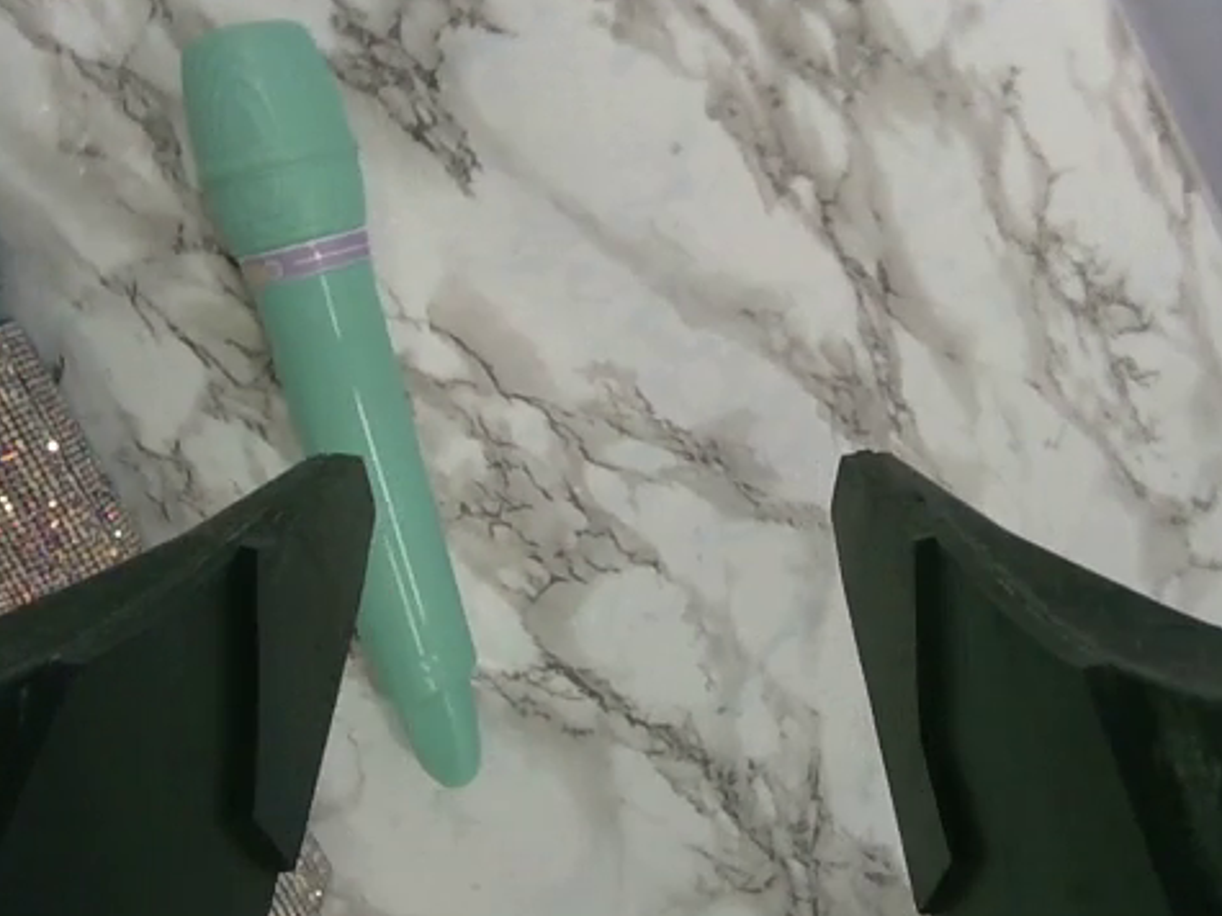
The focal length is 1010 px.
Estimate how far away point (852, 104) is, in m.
0.41
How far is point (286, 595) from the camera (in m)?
0.11
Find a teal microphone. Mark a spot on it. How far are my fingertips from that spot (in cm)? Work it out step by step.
Where the fingertips would meet: pixel (600, 476), depth ~ 14.9 cm
Teal microphone: pixel (279, 158), depth ~ 27.3 cm
Ahead = object depth - fingertip depth = 27.3 - 14.9 = 12.4 cm
Right of the fingertips ~ -9.2 cm
Down from the fingertips ~ -7.0 cm
Straight-line distance = sqrt(ahead**2 + right**2 + down**2) = sqrt(12.4**2 + (-9.2)**2 + (-7.0)**2) = 17.0 cm
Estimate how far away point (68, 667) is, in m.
0.07
